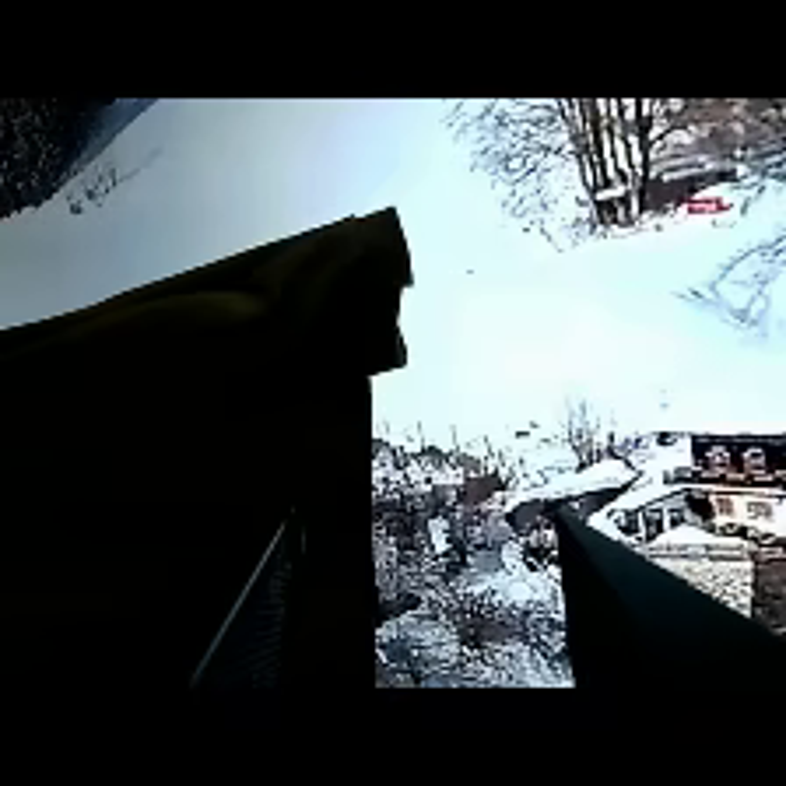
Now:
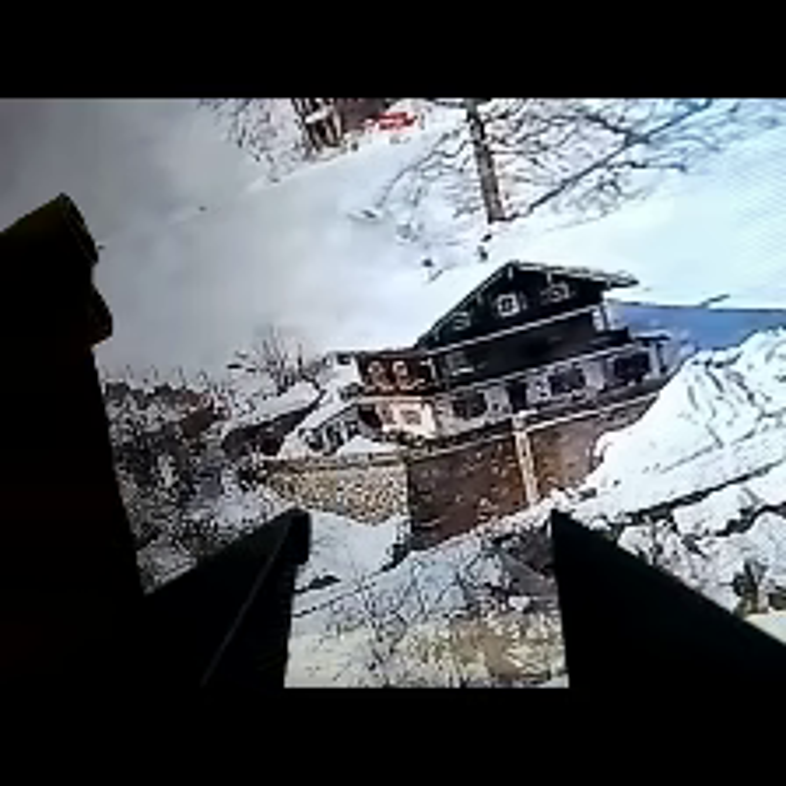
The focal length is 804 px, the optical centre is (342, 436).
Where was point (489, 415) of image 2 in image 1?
out of view
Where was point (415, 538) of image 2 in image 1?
hidden
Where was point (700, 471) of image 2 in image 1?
out of view
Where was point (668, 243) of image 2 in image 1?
out of view
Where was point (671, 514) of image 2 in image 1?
out of view
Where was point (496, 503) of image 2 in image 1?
out of view
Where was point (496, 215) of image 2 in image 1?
out of view
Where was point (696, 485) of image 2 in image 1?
out of view
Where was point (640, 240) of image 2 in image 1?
out of view
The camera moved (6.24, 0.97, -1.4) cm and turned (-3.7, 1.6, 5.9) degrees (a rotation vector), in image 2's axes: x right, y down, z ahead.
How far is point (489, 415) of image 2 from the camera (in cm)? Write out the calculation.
In image 1: out of view, so can't triangulate
Depth ≈ 20.1 cm
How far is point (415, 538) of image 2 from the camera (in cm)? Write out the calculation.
In image 1: hidden, so can't triangulate
Depth ≈ 21.1 cm
